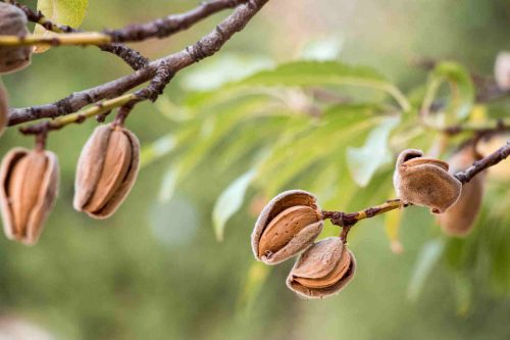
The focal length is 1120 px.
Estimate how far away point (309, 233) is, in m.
0.434
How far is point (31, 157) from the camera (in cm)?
40.9
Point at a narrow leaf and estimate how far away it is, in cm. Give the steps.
Location: (230, 202)
Endpoints: (214, 232), (252, 170)
Size in the image = sqrt((252 - 214)**2 + (232 - 170)**2) = 73 px
Real size ~ 4.3 cm
Distance = focal length * real size / size in the image = 1120 * 4.3 / 73 = 66.0 cm
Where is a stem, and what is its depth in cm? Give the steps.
Location: (80, 115)
Endpoints: (22, 133), (136, 96)
Size in the image = sqrt((136 - 22)**2 + (133 - 96)**2) = 120 px
Real size ~ 4.3 cm
Distance = focal length * real size / size in the image = 1120 * 4.3 / 120 = 40.1 cm
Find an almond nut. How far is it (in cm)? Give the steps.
Location: (106, 171)
Endpoints: (90, 215), (120, 127)
Size in the image = sqrt((120 - 90)**2 + (215 - 127)**2) = 93 px
Real size ~ 3.6 cm
Distance = focal length * real size / size in the image = 1120 * 3.6 / 93 = 43.4 cm
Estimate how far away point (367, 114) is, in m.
0.738
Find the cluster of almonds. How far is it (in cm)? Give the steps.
Location: (333, 252)
Endpoints: (257, 258), (483, 175)
Size in the image = sqrt((483 - 257)**2 + (258 - 175)**2) = 241 px
Real size ~ 9.4 cm
Distance = focal length * real size / size in the image = 1120 * 9.4 / 241 = 43.7 cm
